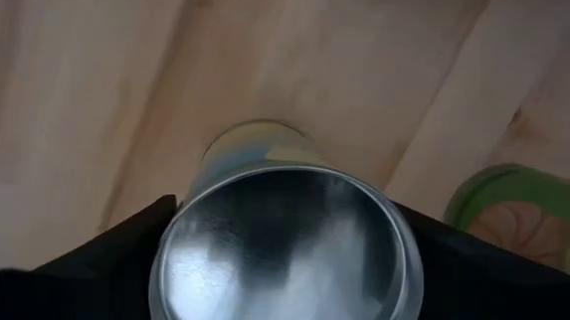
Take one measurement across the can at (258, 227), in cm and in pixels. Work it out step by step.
Actual size ≈ 6.1 cm
Edge pixels: (167, 228), (408, 227)
Apparent size = √((408 − 167)² + (228 − 227)²) = 241 px
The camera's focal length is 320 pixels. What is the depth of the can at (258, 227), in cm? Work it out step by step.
Distance = focal length × actual size / apparent size = 320 × 6.1 / 241 = 8.1 cm
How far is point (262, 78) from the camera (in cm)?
16.4
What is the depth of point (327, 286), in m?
0.08
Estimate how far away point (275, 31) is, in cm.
15.9
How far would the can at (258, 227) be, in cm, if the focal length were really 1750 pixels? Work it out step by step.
Distance = focal length × actual size / apparent size = 1750 × 6.1 / 241 = 44.3 cm
